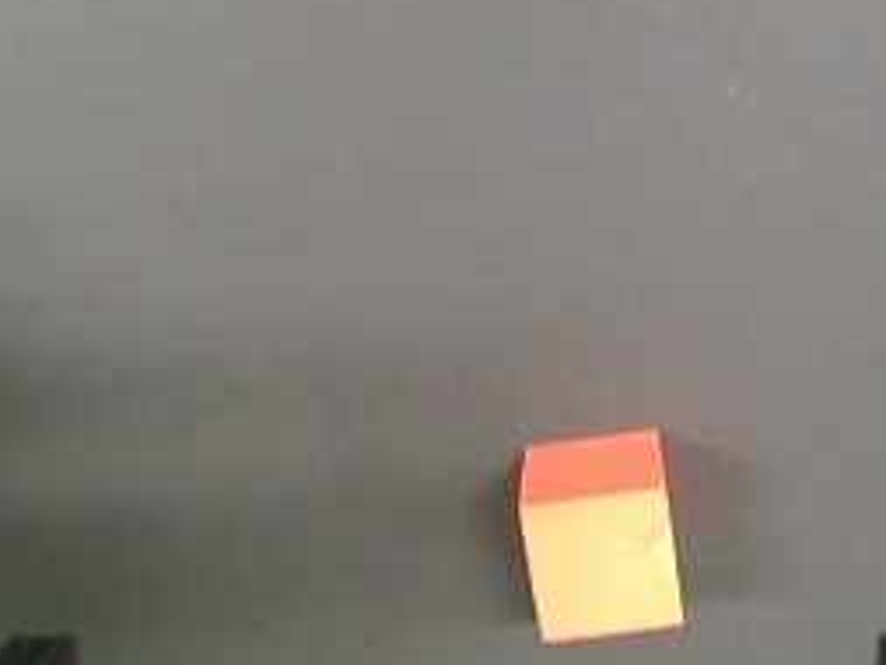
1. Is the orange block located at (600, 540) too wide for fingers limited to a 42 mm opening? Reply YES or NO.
YES
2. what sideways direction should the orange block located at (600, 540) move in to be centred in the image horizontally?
left
